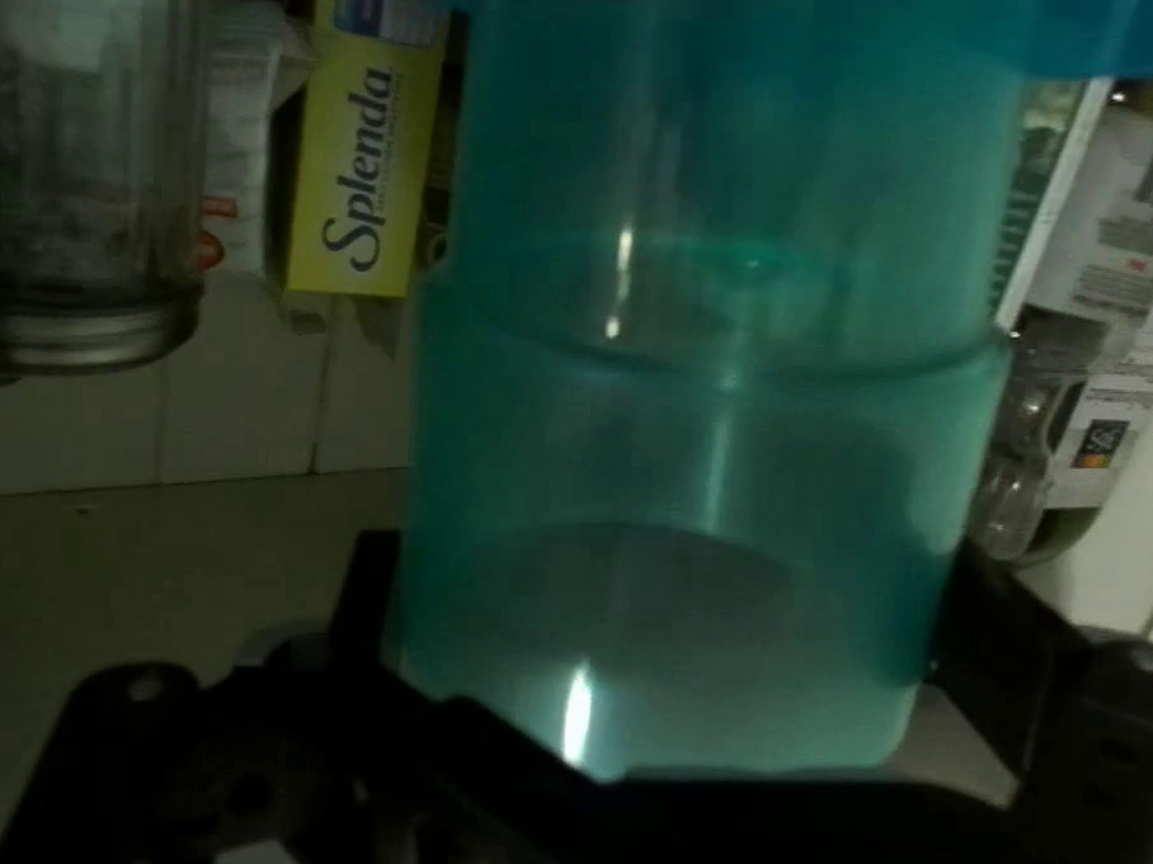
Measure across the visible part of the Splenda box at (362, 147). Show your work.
Real span ≈ 4.8 cm
Endpoints: (300, 140), (430, 156)
Apparent span = √((430 - 300)² + (156 - 140)²) = 131 px
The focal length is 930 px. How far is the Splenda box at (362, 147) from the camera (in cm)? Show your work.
Depth = focal length · real span / apparent span = 930 · 4.8 / 131 = 34.1 cm
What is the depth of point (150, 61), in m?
0.186
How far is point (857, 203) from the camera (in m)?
0.122
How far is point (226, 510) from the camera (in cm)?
44.8
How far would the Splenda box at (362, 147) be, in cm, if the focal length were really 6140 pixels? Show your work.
Depth = focal length · real span / apparent span = 6140 · 4.8 / 131 = 225.0 cm
